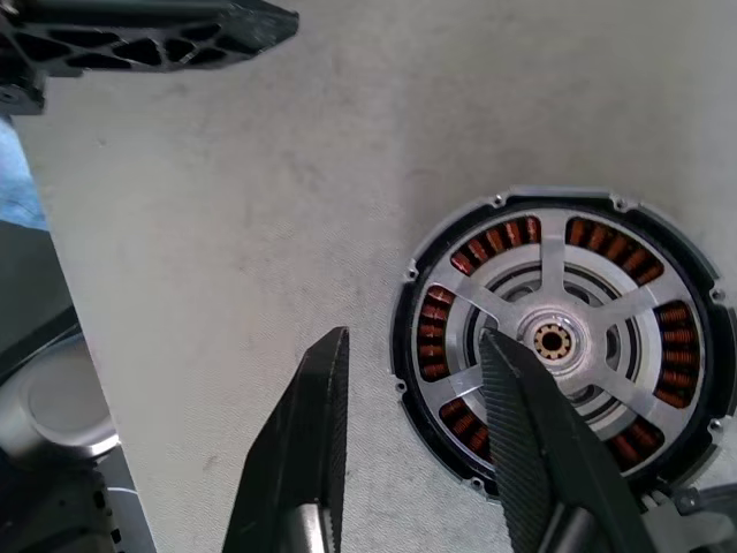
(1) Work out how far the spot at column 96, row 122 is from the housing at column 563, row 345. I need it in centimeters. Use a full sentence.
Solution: The 3D distance between the spot at column 96, row 122 and the housing at column 563, row 345 comes to 23.5 cm.
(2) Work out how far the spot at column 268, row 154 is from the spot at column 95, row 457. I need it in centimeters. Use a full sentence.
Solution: The 3D distance between the spot at column 268, row 154 and the spot at column 95, row 457 comes to 27.0 cm.
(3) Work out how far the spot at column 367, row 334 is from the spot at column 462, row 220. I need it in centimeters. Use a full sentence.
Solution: The 3D distance between the spot at column 367, row 334 and the spot at column 462, row 220 comes to 7.1 cm.
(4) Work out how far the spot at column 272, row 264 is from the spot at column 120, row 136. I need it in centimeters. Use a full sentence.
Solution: The 3D distance between the spot at column 272, row 264 and the spot at column 120, row 136 comes to 10.7 cm.
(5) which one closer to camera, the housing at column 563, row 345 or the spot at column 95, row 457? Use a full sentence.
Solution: Of the housing at column 563, row 345 and the spot at column 95, row 457, the camera is closer to the housing at column 563, row 345.
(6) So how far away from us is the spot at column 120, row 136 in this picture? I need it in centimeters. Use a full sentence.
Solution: The scene depth at the spot at column 120, row 136 is 22.1 cm.
